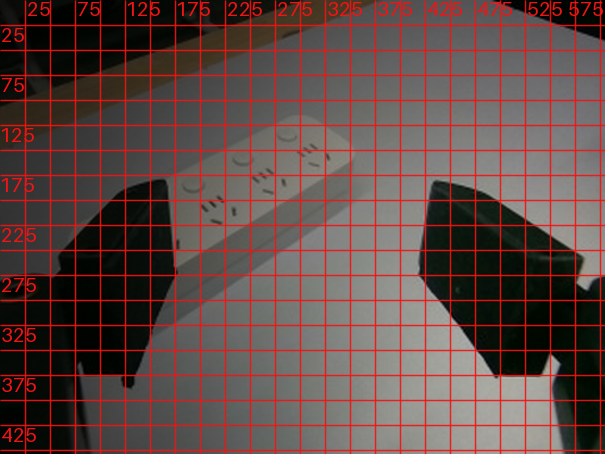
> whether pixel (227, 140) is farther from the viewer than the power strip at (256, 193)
yes
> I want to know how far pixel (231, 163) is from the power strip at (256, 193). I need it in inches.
1.4
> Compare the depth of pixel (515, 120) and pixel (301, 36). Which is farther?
pixel (301, 36)
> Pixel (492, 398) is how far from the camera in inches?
9.1
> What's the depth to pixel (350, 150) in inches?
12.3
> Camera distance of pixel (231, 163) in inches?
11.6
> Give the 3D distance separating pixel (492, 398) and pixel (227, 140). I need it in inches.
10.6
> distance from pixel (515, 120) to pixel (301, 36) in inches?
9.9
